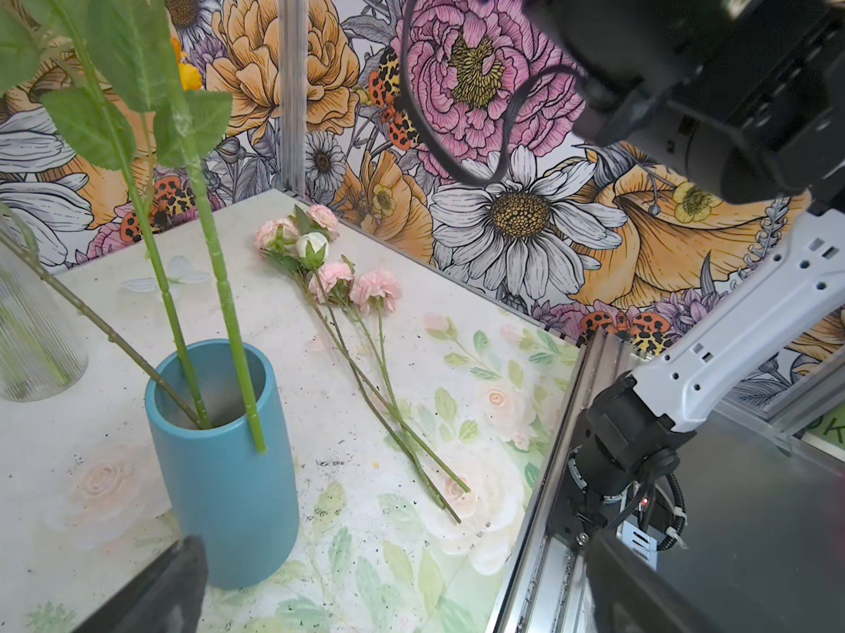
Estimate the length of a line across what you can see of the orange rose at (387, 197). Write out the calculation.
Actual size ≈ 21.9 cm
Opposite edges: (345, 174), (431, 221)
Size in the image = sqrt((431 - 345)^2 + (221 - 174)^2) = 98 px
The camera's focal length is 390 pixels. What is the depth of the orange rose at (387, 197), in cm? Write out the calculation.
Depth = focal length * actual size / size in the image = 390 * 21.9 / 98 = 87.2 cm
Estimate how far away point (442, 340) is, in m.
0.62
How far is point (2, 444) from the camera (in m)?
0.40
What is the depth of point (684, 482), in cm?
51.5
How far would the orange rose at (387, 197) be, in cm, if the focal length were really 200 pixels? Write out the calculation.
Depth = focal length * actual size / size in the image = 200 * 21.9 / 98 = 44.7 cm
